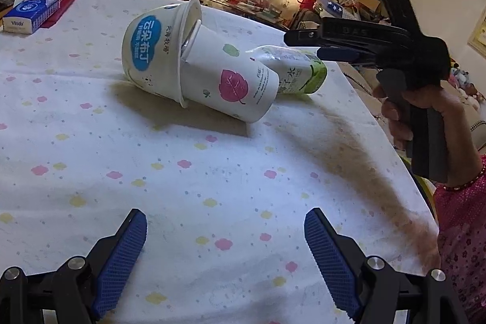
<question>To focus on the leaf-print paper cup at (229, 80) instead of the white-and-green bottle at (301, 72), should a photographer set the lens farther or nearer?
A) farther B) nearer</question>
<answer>B</answer>
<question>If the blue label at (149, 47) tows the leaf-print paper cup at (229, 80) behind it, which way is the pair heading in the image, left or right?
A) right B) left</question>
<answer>B</answer>
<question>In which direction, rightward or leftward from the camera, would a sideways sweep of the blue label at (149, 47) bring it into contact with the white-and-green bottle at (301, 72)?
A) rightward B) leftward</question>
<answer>A</answer>
